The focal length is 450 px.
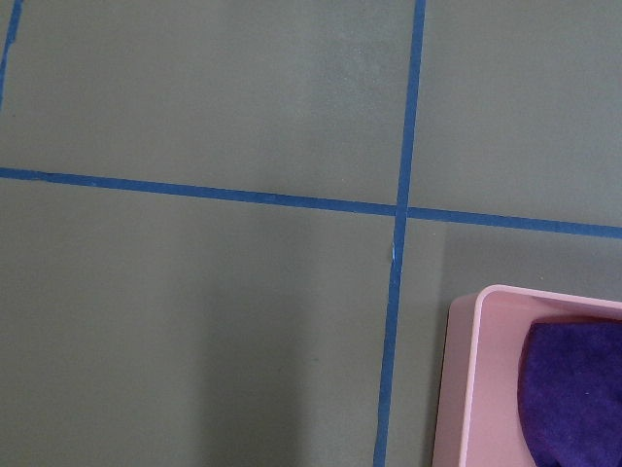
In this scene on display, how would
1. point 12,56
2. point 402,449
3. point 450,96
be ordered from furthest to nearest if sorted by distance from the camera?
point 12,56 > point 450,96 > point 402,449

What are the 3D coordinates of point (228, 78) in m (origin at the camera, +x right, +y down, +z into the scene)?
(-0.080, -0.148, 0.433)

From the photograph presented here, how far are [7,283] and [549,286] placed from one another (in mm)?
497

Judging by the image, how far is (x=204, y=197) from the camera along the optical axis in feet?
1.381

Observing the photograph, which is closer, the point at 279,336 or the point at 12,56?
the point at 279,336

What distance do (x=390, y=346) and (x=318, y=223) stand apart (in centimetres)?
12.7

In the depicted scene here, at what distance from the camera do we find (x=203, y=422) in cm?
39.8

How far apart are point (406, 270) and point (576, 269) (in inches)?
5.88

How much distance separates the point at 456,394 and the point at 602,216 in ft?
0.715

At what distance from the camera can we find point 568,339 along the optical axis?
374 millimetres

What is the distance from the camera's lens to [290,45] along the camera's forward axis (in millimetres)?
433

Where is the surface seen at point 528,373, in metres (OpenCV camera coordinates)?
(0.178, 0.116, 0.371)

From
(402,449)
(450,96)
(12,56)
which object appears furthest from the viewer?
(12,56)

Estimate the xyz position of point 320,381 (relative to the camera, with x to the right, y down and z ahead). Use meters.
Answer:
(0.007, 0.132, 0.397)

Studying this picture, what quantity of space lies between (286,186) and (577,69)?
29.2cm

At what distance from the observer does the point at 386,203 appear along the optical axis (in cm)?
41.2

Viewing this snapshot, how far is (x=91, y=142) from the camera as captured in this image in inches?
17.03

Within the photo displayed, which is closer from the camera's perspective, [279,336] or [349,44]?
[279,336]

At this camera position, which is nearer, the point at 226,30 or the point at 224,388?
the point at 224,388

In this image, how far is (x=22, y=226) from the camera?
1.401 ft

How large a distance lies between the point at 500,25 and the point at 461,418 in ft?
1.157

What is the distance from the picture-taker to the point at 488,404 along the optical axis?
384 mm

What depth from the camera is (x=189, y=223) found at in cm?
41.9
